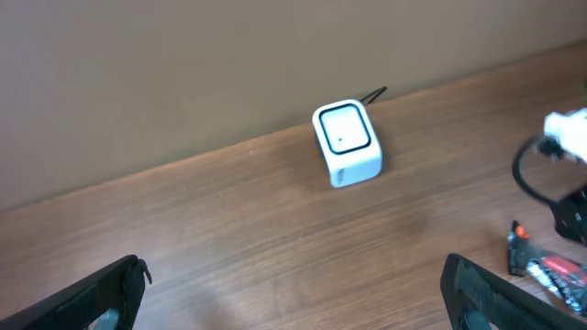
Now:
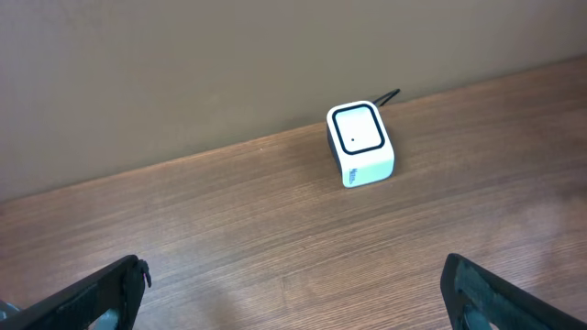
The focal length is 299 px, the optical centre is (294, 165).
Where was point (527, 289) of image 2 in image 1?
[517, 283]
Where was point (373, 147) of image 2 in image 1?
[360, 146]
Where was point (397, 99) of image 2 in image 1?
[385, 96]
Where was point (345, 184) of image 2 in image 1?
[333, 185]
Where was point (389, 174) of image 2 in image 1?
[377, 173]
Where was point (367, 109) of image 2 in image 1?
[353, 108]
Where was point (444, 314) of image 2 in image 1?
[434, 312]
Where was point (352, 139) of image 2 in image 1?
[340, 139]
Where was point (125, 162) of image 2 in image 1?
[114, 170]
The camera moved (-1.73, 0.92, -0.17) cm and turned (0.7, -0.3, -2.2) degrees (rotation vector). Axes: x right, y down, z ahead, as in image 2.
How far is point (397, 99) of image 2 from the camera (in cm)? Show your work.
Match in image 1: (385, 96)
Lens distortion: small
Without the rotation = (385, 96) rotated by (-0.7, 0.3, 2.2) degrees = (389, 103)
Shift in x = 389 − 397 = -8 px, too small to triangulate
Depth by eye ≈ 63.4 cm
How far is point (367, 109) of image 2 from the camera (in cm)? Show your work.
Match in image 1: (353, 108)
Lens distortion: small
Without the rotation = (353, 108) rotated by (-0.7, 0.3, 2.2) degrees = (357, 114)
Shift in x = 357 − 367 = -10 px
Pixels from centre = 357 − 294 = 63 px
Depth = (focal length × move right − pixels from centre × move ahead) ÷ shift = (299 × (-1.73) − 63 × (-0.17)) ÷ (-10) = (-517.27 − (-10.71)) ÷ (-10) = -506.56 ÷ (-10) = 50.7 cm
